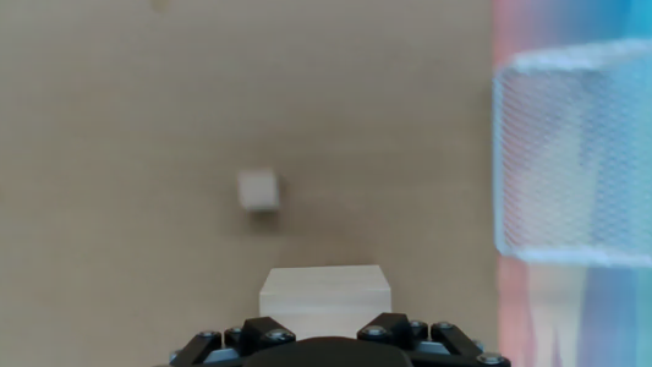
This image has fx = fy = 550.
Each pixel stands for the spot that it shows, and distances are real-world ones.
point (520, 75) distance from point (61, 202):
26.9 centimetres
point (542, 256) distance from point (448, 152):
8.1 centimetres
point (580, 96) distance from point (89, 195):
28.5 centimetres
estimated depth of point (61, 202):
31.0 centimetres
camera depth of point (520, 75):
31.7 centimetres
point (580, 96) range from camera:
32.1 centimetres
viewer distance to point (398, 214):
31.7 centimetres
